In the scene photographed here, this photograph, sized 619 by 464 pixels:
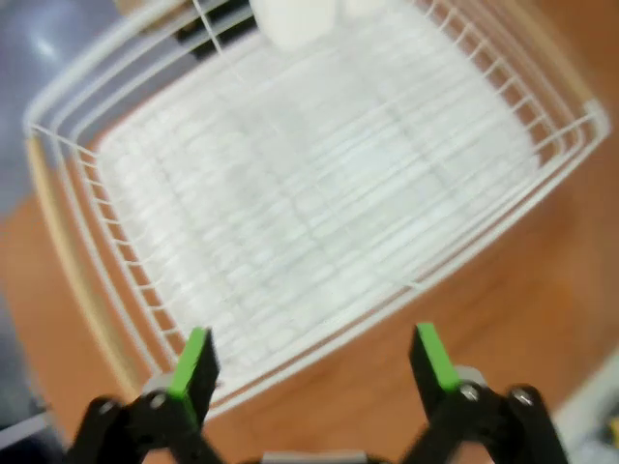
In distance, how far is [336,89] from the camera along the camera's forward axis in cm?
35.3

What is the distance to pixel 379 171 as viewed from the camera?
0.34 metres

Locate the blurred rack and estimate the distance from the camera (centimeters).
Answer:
(320, 194), 34.0 centimeters

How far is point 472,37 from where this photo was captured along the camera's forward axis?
1.170 ft

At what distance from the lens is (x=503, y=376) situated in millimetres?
315

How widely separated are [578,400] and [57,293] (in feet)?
2.50

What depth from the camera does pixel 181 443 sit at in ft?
0.26

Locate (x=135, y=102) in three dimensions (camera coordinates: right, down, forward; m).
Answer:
(-0.206, -0.160, 0.362)

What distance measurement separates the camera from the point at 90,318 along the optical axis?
0.666ft

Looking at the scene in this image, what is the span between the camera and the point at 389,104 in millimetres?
349

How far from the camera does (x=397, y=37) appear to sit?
0.36 m

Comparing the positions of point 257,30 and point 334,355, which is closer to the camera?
point 334,355

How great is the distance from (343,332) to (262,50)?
0.32 m

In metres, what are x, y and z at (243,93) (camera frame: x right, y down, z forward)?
(-0.072, -0.157, 0.356)

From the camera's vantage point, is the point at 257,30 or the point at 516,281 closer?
the point at 516,281

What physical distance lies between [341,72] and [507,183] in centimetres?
21.7

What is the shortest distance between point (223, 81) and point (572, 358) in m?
0.52
